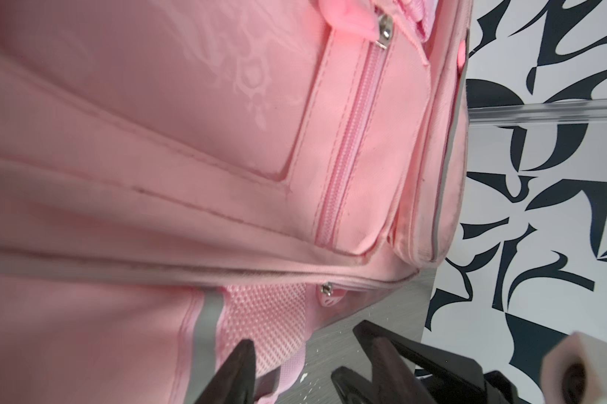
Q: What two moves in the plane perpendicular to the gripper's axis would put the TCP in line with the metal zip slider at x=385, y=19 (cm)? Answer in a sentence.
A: Move the gripper 3.7 centimetres to the right and 11.2 centimetres up.
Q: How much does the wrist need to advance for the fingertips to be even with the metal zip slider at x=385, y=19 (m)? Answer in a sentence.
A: The forward distance from the fingertips along the gripper's axis to the metal zip slider at x=385, y=19 is 0.082 metres.
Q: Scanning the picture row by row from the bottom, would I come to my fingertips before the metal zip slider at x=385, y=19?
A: Yes.
